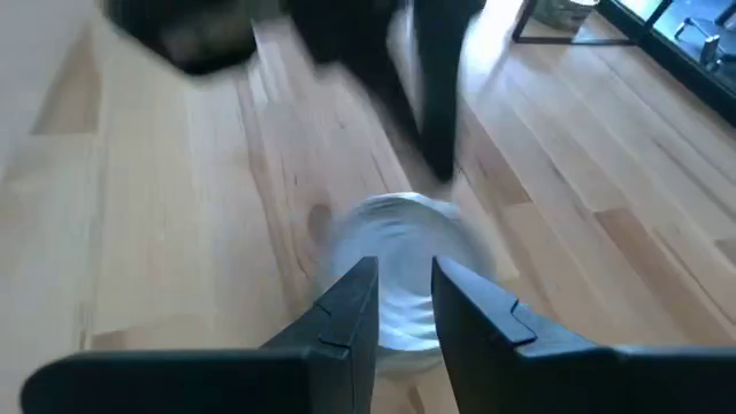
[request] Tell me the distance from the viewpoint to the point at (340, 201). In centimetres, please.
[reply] 23.0 centimetres
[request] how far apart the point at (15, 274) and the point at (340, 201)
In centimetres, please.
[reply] 15.8 centimetres
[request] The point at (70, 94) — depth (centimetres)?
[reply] 23.2 centimetres
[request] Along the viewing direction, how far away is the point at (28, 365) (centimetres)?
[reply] 14.7 centimetres
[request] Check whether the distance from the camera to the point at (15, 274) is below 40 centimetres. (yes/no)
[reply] yes
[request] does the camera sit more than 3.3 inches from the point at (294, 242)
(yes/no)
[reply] yes
